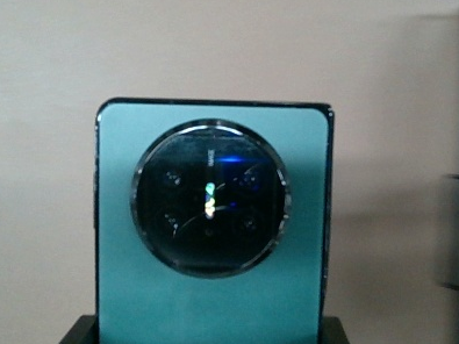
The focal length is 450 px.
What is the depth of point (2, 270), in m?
0.33
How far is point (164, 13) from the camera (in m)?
0.33
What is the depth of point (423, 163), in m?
0.35
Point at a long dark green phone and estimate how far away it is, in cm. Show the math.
Pixel: (212, 190)
Opposite edges: (97, 273), (323, 277)
Span in pixels = √((323 - 97)² + (277 - 273)²) = 226 px
Real span ≈ 7.2 cm
Depth = focal length · real span / span in pixels = 450 · 7.2 / 226 = 14.3 cm
